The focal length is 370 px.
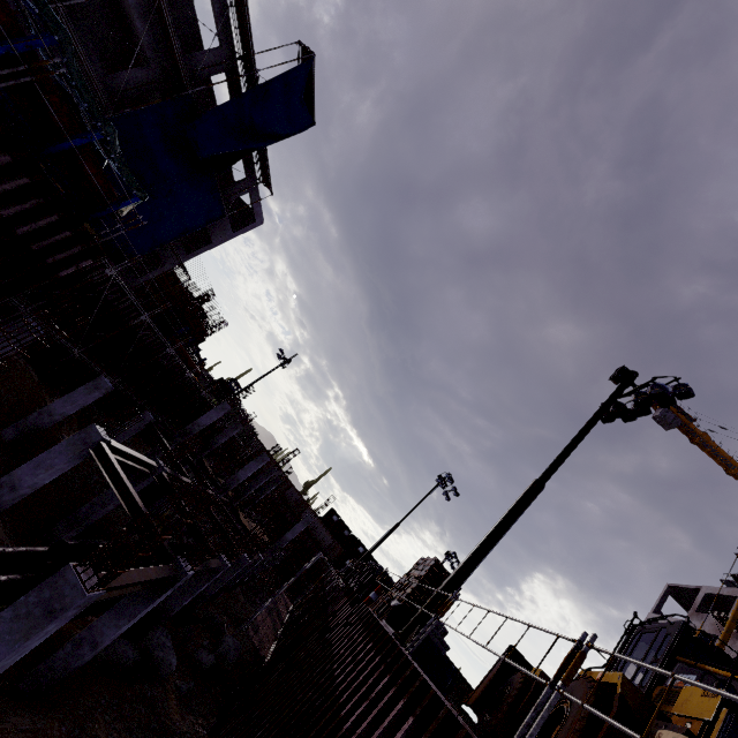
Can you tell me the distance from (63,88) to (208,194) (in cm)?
1532

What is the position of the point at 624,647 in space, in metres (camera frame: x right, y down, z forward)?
(5.46, 5.95, 7.89)

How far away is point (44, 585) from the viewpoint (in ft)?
18.8

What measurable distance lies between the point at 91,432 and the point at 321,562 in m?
45.7

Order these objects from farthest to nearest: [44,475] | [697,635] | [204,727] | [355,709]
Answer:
[204,727] > [44,475] > [697,635] > [355,709]

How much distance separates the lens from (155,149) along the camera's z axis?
19.8 meters

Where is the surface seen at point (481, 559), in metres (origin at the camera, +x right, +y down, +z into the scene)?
(2.91, 4.95, 9.56)

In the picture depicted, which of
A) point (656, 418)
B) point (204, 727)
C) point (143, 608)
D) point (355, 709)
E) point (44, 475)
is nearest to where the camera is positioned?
point (355, 709)

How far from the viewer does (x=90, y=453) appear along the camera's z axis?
1167 centimetres

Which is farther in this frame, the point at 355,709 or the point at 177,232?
the point at 177,232

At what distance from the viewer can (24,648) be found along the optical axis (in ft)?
18.3

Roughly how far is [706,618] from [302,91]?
4865 centimetres

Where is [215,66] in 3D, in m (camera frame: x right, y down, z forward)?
(-8.53, -16.78, 20.45)

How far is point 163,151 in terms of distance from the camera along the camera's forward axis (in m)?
20.2

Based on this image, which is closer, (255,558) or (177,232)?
(255,558)

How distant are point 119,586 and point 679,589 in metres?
49.5

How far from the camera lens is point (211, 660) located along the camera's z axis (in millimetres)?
15602

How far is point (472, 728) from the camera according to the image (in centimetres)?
5216

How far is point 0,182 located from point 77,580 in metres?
8.07

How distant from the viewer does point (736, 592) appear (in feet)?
103

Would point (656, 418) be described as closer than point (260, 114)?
No

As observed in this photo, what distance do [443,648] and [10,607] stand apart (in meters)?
22.8

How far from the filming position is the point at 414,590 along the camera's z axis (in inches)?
473
